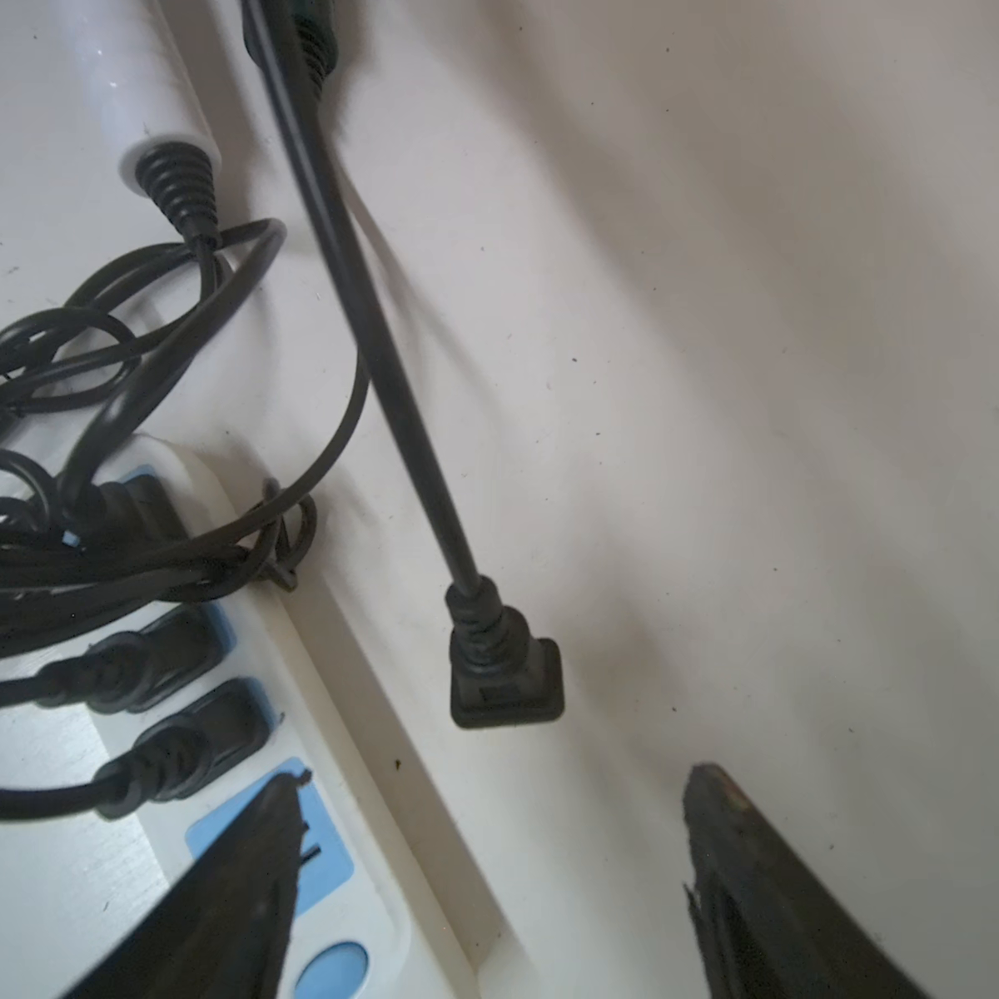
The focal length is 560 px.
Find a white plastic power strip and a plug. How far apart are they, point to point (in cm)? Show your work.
White plastic power strip: at (371, 938), depth: about 14.9 cm
Plug: at (183, 754), depth: about 14.2 cm
Gap across the image: about 6.7 cm
Depth gap = 14.9 - 14.2 = 0.7 cm
Distance = sqrt(gap across the image^2 + depth gap^2) = sqrt(6.7^2 + 0.7^2) = 6.7 cm
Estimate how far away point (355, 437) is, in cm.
19.9
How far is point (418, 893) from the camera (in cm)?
16.2
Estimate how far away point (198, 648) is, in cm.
15.4
